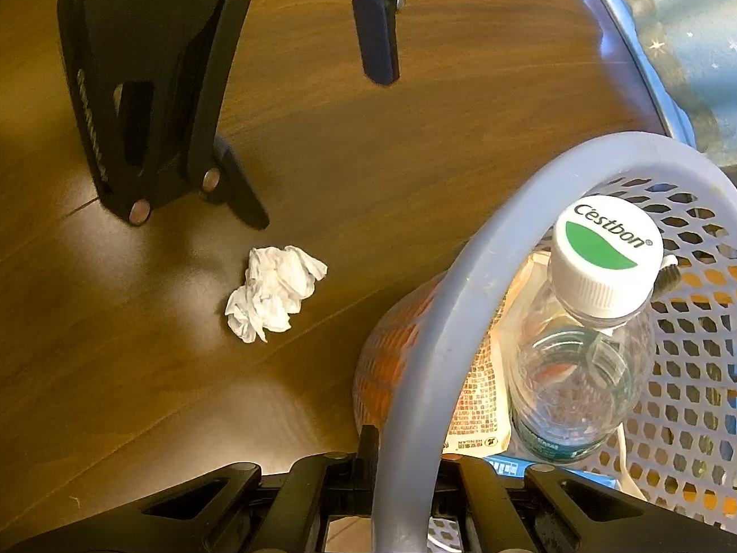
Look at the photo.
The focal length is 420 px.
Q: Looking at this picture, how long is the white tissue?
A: about 6.2 cm
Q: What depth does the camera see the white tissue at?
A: about 22.9 cm
